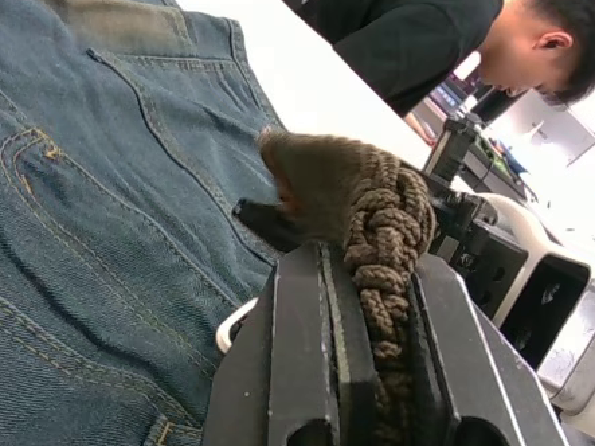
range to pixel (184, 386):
7.9 inches
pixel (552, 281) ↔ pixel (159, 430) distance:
5.5 inches
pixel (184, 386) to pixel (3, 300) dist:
2.8 inches
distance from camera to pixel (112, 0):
15.0 inches
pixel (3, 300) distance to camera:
7.2 inches
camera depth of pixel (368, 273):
2.8 inches
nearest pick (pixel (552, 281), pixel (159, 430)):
pixel (552, 281)
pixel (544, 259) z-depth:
6.3 inches
